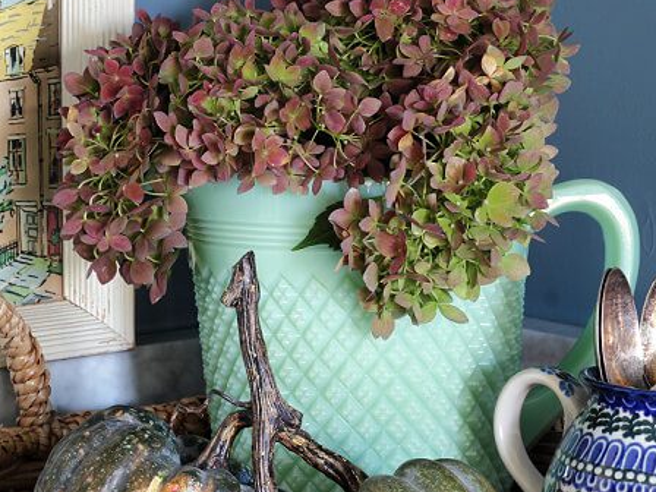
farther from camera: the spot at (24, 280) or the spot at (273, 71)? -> The spot at (24, 280)
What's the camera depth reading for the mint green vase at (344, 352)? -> 1.42m
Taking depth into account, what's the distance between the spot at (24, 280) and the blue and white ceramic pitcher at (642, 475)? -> 0.45m
